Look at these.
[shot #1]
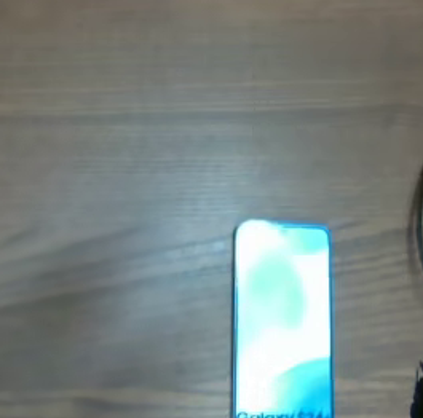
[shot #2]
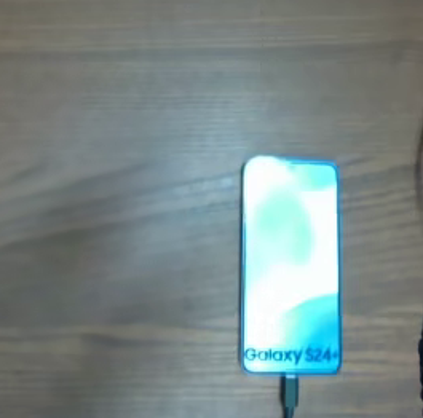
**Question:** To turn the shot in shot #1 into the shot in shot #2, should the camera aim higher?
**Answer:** No.

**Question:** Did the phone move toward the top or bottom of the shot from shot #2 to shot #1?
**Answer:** Bottom.

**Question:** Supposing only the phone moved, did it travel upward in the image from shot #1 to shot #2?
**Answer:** Yes.

